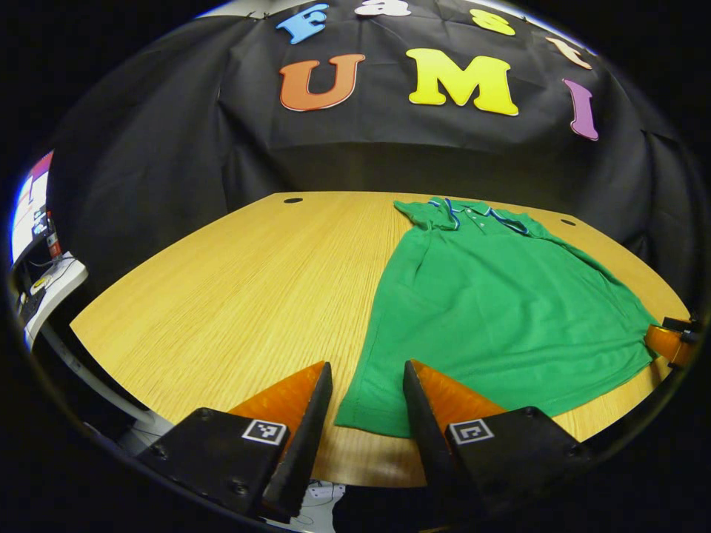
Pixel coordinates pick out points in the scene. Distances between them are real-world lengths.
pixel (509, 177) ↔ pixel (215, 378) distance ... 80.4 centimetres
pixel (375, 349) to pixel (204, 323) dist ... 16.2 centimetres
closer to viewer pixel (481, 371) vs pixel (235, 259) ... pixel (481, 371)
pixel (235, 259) → pixel (481, 371) length ... 32.1 centimetres
